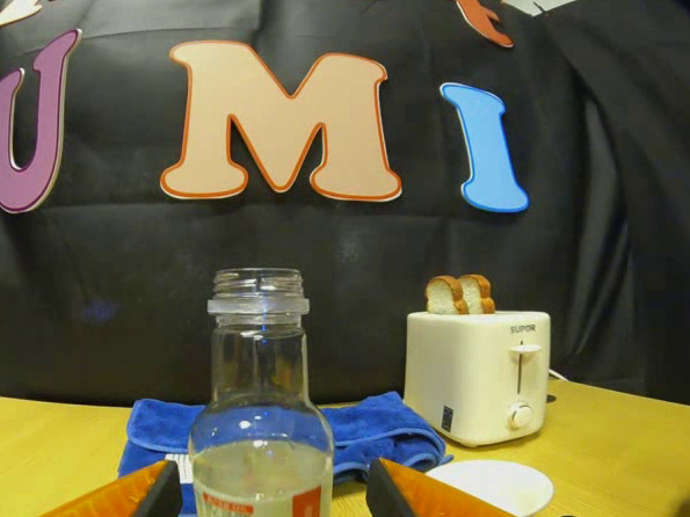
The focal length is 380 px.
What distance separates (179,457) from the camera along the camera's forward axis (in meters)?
0.287

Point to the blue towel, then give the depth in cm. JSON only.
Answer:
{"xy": [386, 427], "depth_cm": 33.9}

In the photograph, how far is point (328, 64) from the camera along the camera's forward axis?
56.5 centimetres

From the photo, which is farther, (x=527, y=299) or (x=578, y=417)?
(x=527, y=299)

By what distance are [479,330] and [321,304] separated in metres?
0.242

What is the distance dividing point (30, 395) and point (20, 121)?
53.5cm

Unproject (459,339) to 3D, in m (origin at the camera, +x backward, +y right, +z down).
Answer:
(-0.381, 0.127, 0.094)

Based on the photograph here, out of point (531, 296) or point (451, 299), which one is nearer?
point (451, 299)

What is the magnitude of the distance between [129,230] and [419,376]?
1.519 ft

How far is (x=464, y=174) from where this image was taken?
62.3 cm

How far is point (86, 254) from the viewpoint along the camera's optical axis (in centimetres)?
43.8

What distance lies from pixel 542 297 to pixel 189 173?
0.617 meters

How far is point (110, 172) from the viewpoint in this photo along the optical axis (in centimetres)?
44.9

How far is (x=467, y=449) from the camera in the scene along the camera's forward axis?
0.342 meters

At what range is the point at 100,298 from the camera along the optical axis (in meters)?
0.443

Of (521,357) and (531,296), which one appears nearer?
(521,357)

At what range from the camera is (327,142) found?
1.782ft

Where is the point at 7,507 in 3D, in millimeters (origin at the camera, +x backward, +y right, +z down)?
(-140, -276, 234)

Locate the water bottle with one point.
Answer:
(260,437)
